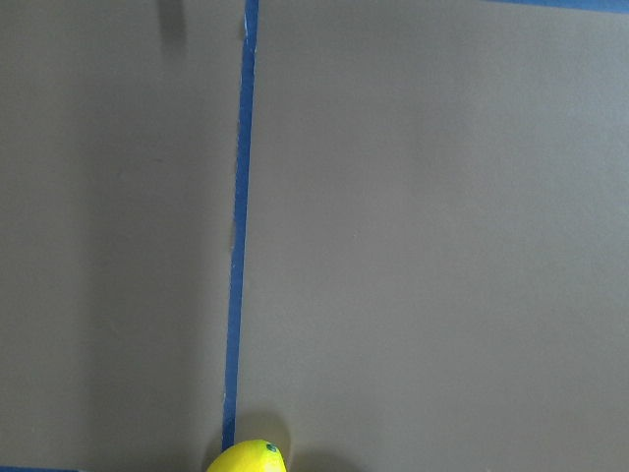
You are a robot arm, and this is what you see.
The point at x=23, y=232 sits 346 millimetres from the camera.
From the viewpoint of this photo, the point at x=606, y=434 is 375 millimetres away.
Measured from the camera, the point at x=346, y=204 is 349 millimetres away.
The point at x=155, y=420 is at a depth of 365 millimetres.
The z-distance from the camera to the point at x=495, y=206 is 352 millimetres.
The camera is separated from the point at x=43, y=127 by 337 millimetres.
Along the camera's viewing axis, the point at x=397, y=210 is 351 millimetres out.
